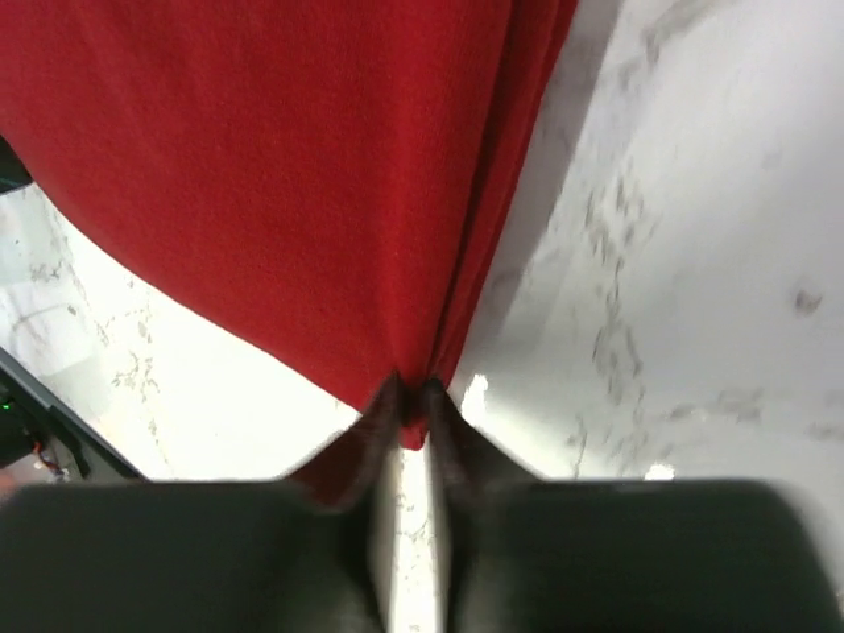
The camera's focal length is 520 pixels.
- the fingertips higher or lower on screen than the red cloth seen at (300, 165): Lower.
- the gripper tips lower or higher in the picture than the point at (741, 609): Higher.
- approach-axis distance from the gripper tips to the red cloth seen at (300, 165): 2.0 inches.
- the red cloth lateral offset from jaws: Left 1.3 inches.
